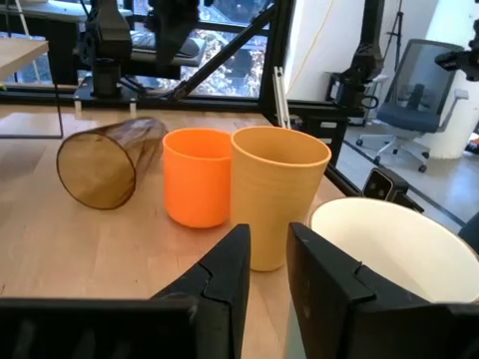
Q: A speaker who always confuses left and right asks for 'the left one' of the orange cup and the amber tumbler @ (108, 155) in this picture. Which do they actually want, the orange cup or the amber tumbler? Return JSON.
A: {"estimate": "the orange cup"}
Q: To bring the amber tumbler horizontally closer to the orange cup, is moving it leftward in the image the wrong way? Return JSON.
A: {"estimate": "yes"}
